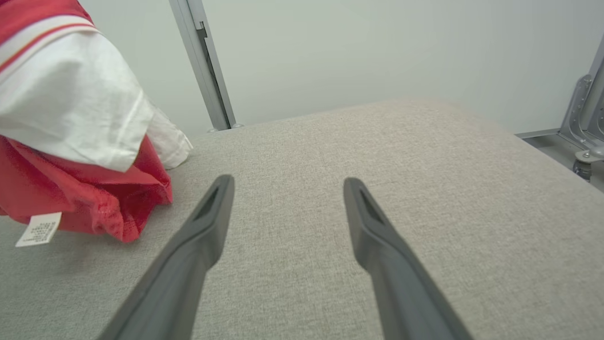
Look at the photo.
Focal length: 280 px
| the surface at x=538, y=31 depth (from camera) (cm) | 69 |
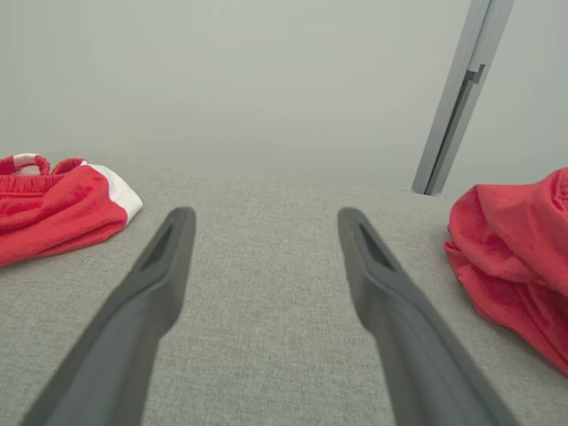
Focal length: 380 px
| the surface at x=403, y=195 depth (from camera) (cm) | 45 |
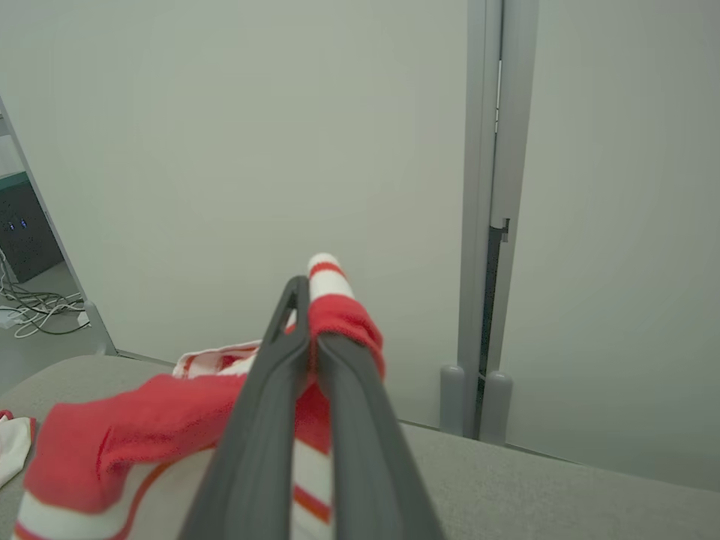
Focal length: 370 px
| the surface at x=484, y=204 depth (from camera) (cm) | 51 |
